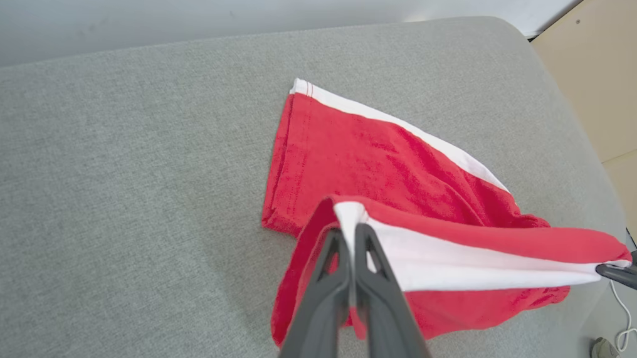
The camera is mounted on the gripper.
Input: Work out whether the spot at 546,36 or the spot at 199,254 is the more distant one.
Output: the spot at 546,36
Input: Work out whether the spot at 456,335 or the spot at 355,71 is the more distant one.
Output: the spot at 355,71
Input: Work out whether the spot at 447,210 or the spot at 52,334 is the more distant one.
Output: the spot at 447,210
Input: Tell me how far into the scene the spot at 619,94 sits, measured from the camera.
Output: 1040 millimeters
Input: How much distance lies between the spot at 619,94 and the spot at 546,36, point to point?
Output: 361 millimeters
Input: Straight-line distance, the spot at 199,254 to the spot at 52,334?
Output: 85 millimeters
